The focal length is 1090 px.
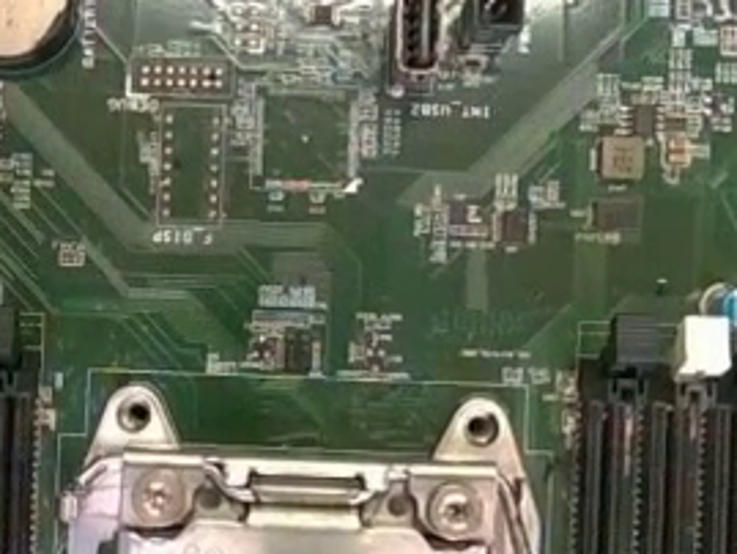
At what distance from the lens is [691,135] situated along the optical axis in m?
0.183

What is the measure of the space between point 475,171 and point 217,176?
4.2 cm

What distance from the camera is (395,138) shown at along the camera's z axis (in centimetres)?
17.9

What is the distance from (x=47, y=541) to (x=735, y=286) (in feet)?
0.388

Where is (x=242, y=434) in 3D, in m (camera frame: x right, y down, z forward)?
(-0.021, 0.025, 0.174)

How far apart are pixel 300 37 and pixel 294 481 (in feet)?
0.234

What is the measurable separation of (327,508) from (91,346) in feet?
0.150

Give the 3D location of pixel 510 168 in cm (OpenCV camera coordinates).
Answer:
(2.3, -1.7, 18.0)

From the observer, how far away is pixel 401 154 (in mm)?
179

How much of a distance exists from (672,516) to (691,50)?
2.96 inches

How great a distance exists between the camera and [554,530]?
17.7cm

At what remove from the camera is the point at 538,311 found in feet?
0.589

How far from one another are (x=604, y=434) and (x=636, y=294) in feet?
0.076

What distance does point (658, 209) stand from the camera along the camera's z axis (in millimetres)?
182

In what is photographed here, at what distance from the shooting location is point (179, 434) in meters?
0.173

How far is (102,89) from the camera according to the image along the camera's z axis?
175mm

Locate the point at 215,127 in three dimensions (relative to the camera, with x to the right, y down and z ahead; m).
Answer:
(-0.025, -0.024, 0.176)

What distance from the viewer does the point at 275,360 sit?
0.575 feet
